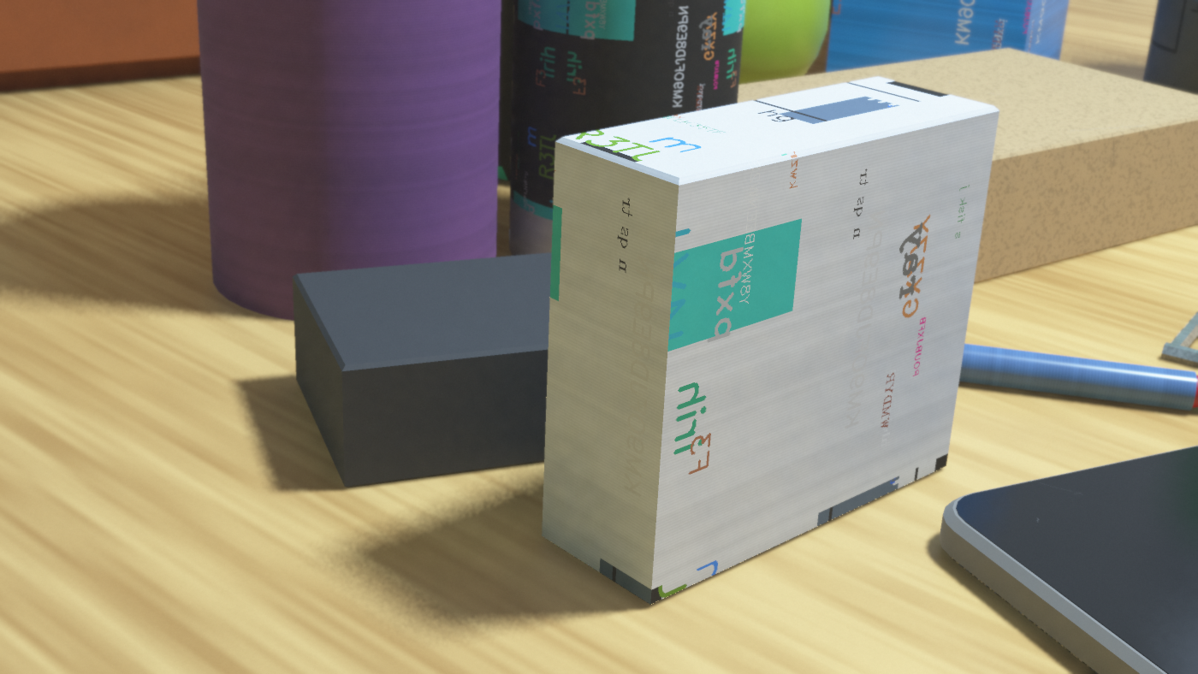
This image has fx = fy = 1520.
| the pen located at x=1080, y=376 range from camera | 327 mm |
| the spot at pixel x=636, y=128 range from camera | 244 mm |
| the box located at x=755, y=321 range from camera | 241 mm |
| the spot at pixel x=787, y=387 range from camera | 253 mm |
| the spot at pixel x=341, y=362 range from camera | 272 mm |
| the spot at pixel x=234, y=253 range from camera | 355 mm |
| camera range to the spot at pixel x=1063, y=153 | 398 mm |
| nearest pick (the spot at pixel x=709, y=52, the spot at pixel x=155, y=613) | The spot at pixel x=155, y=613 |
